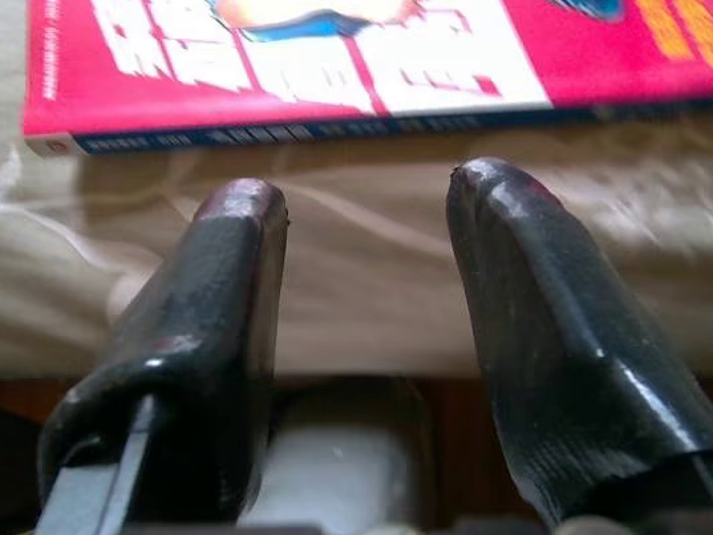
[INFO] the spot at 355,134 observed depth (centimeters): 15.9
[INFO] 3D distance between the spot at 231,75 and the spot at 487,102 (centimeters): 7.7
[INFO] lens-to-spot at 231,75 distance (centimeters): 16.0
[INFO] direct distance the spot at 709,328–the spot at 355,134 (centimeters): 12.6
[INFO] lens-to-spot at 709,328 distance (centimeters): 16.4
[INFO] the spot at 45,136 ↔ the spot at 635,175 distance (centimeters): 18.0
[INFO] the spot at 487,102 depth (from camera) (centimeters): 15.0
